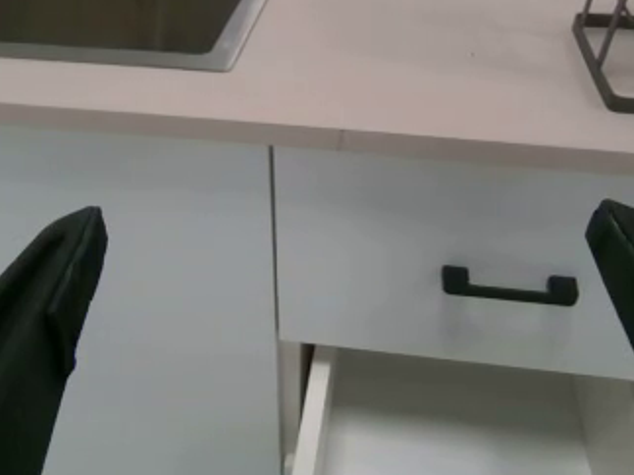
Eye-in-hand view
- From the camera's point of view, is the surface at 240,169 or the open drawer located at 485,474 farther away?
(A) the surface at 240,169
(B) the open drawer located at 485,474
- (B)
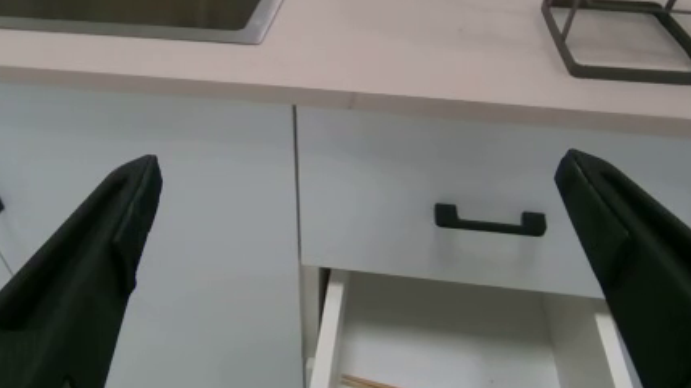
- From the camera's point of view, is the surface at 205,89 or the drawer located at 324,348 farther away?
(A) the drawer located at 324,348
(B) the surface at 205,89
- (A)
